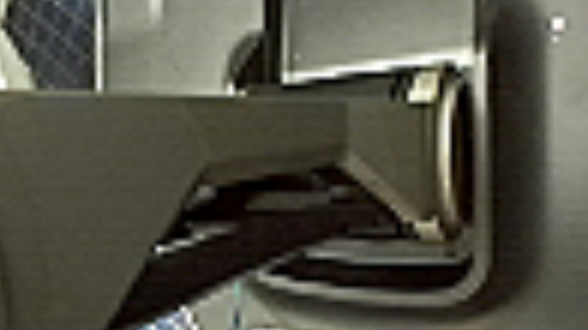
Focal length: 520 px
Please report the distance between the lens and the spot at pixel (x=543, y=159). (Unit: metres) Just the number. 0.38
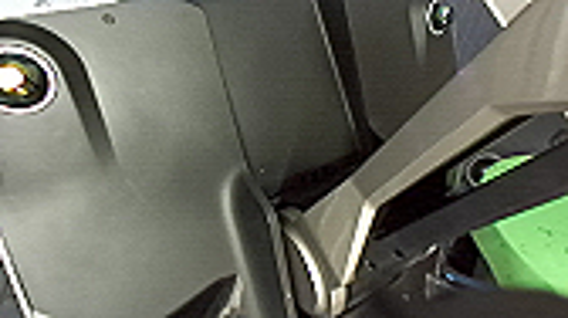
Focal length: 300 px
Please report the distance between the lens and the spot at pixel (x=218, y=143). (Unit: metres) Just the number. 0.32
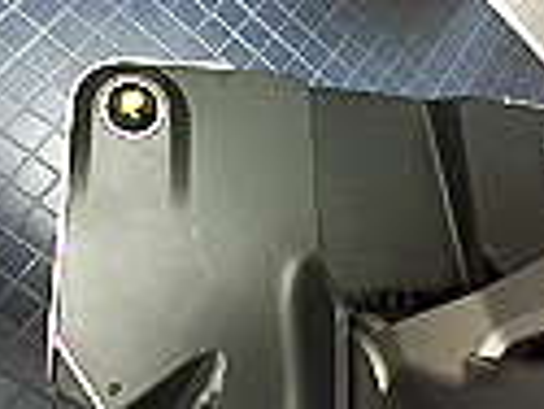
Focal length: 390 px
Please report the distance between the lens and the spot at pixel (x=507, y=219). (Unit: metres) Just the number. 0.44
